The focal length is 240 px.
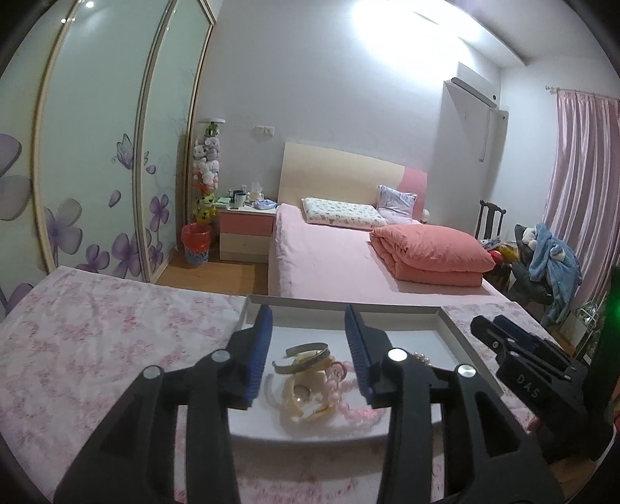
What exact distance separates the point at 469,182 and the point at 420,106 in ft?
3.62

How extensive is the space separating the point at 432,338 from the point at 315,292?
0.67 m

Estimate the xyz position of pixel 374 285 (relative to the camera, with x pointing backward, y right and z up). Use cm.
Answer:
(-110.4, 31.3, -15.4)

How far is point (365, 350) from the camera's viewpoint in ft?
0.28

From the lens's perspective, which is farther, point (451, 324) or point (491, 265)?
point (491, 265)

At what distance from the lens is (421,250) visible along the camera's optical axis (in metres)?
1.11

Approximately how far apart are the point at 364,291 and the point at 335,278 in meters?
0.15

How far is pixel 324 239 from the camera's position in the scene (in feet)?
4.96

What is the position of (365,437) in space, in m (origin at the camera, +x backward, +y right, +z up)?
(-0.152, 0.048, -0.156)

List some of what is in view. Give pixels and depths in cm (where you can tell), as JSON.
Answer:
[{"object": "shallow white tray", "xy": [341, 307]}, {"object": "floral cloth", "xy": [97, 330]}, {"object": "pink bead bracelet", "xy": [349, 403]}, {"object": "cream bangle", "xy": [297, 407]}, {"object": "folded quilt", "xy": [430, 252], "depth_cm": 111.2}, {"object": "pink bed", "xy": [329, 256], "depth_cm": 130.5}]

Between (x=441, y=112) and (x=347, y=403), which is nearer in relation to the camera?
(x=347, y=403)

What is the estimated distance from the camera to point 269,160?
6.500 ft

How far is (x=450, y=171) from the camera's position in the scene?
87.80 inches

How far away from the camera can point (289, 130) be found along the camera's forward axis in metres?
1.90

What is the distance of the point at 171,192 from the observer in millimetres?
1655

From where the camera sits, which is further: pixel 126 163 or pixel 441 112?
pixel 441 112

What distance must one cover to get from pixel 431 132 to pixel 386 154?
0.63 m

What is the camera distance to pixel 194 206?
1894 mm
